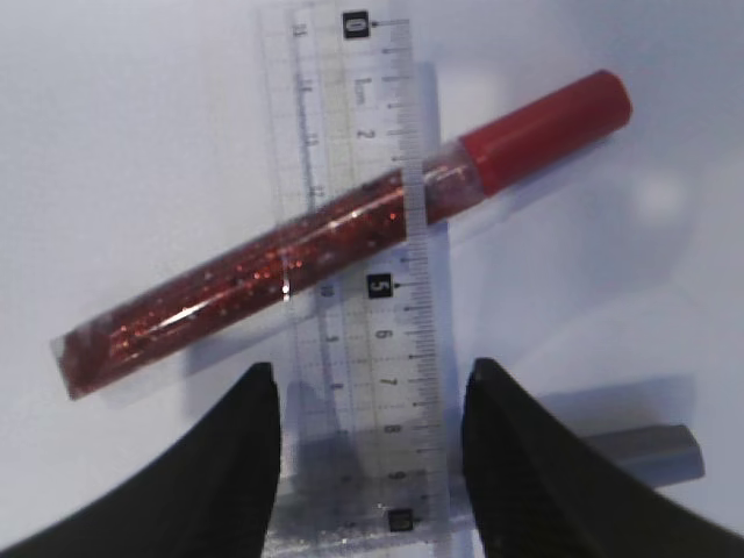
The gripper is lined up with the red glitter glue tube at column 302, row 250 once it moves 14 mm to the left and 24 mm up.
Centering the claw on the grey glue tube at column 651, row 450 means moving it 61 mm to the right and 16 mm down.
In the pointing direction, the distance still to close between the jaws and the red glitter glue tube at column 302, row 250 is 11 mm.
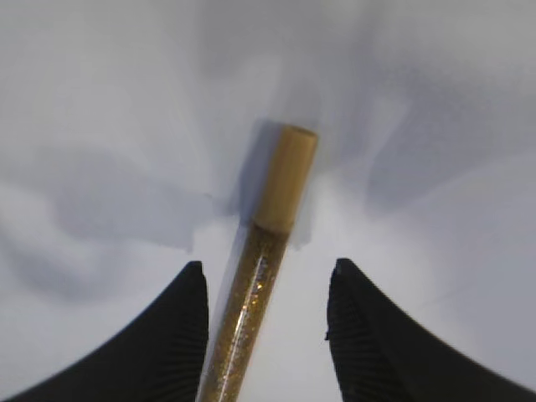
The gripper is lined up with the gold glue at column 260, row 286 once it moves 1 mm to the left and 17 mm down.
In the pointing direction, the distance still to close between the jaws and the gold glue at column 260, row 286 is 15 mm.
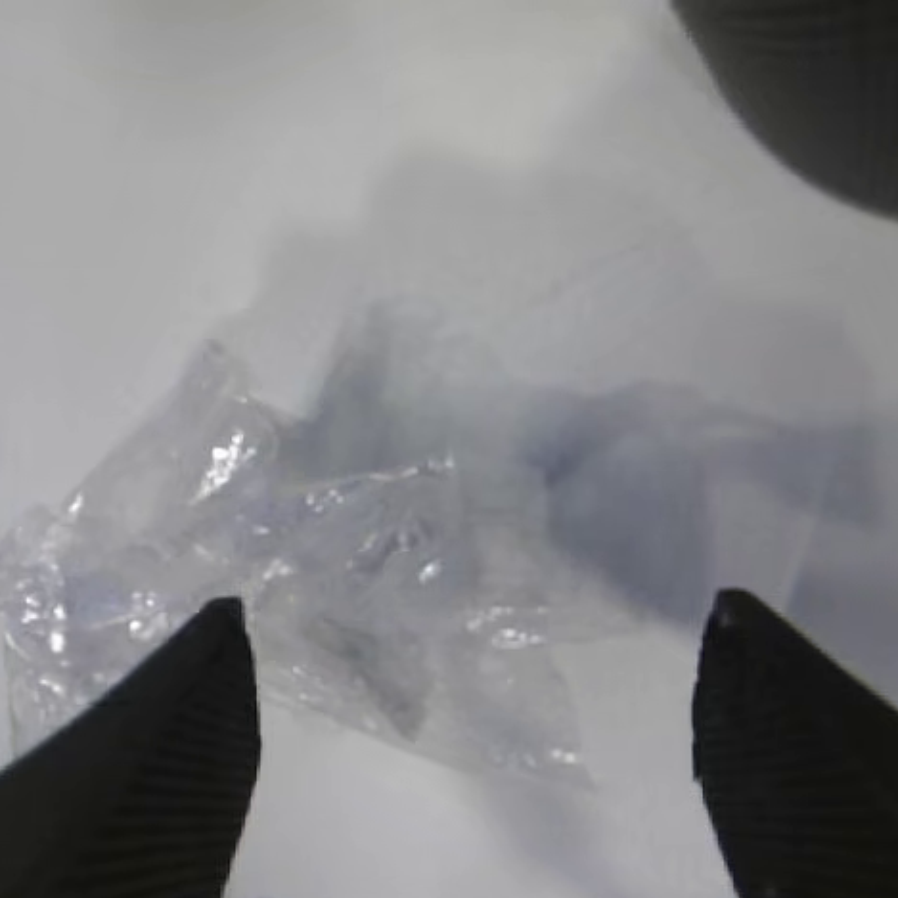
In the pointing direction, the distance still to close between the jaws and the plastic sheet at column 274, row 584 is 35 mm.
